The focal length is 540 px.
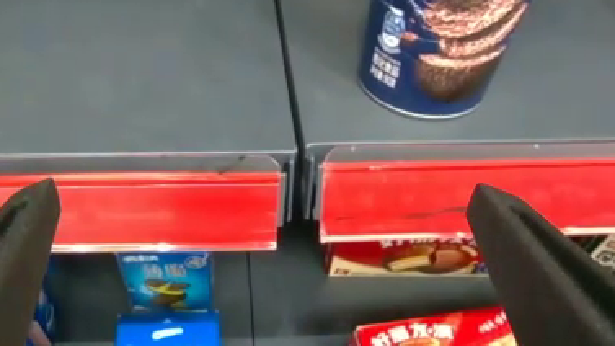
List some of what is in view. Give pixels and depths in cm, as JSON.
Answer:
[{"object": "red shelf rail", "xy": [118, 208], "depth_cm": 25.2}, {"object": "blue can", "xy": [452, 12], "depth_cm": 24.4}]

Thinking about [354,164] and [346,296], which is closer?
[354,164]

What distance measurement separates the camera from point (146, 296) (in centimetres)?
58.8

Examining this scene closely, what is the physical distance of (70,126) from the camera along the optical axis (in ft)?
0.84

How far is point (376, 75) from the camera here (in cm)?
28.1

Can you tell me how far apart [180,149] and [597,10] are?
0.27 metres

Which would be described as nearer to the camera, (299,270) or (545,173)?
(545,173)

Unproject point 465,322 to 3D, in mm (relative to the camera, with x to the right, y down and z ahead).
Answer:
(156, 151, 553)

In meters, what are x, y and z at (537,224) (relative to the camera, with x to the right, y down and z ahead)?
(0.045, 0.011, 0.113)

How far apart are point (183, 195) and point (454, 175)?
13.1 centimetres

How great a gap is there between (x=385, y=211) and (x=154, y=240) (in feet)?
0.38

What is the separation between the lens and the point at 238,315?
25.58 inches

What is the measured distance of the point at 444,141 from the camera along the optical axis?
0.905 ft

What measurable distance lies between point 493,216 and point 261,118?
170mm

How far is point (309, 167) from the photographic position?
266 millimetres

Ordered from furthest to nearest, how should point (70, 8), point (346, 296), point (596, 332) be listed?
1. point (346, 296)
2. point (70, 8)
3. point (596, 332)

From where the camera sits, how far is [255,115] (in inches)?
10.84

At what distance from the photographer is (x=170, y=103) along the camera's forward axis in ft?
0.90
